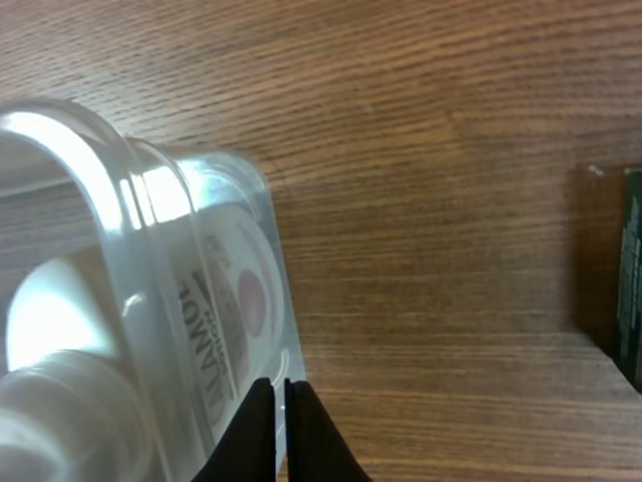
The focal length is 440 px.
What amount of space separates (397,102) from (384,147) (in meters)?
0.016

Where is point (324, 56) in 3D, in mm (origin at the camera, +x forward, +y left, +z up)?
(150, -1, 64)

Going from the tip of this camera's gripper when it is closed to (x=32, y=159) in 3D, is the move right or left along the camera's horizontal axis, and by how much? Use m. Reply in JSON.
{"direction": "left", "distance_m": 0.120}

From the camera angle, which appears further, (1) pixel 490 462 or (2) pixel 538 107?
(1) pixel 490 462

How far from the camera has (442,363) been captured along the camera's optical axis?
0.166m

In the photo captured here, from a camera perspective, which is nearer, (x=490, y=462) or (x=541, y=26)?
(x=541, y=26)

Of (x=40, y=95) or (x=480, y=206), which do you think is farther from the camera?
(x=40, y=95)

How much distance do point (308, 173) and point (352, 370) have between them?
0.080m

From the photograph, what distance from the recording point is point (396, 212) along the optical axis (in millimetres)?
157

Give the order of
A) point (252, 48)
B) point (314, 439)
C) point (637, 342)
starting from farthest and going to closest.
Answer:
point (252, 48) > point (637, 342) > point (314, 439)

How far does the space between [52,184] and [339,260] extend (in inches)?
5.09

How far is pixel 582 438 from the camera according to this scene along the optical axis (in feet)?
0.529

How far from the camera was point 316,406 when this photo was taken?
0.077 m

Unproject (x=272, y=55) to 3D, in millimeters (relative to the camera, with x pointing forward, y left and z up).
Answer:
(154, 18, 66)

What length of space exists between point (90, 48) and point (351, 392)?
176 millimetres

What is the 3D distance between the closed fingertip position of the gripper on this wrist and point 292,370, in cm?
8.6

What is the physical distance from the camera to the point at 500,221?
0.150 meters

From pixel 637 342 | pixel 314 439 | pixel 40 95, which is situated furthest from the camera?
pixel 40 95

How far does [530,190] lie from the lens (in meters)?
0.146

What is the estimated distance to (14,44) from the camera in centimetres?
17.6

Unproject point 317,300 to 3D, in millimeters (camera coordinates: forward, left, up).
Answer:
(172, 2, -23)

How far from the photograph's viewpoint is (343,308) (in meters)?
0.170

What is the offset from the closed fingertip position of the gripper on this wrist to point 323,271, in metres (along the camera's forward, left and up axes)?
(0.074, -0.008, 0.023)

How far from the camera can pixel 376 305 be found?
0.167 meters

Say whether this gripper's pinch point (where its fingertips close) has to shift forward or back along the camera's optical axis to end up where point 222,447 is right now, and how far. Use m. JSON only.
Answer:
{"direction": "back", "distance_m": 0.032}

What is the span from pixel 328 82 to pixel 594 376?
137mm

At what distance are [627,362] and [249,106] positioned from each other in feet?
0.496
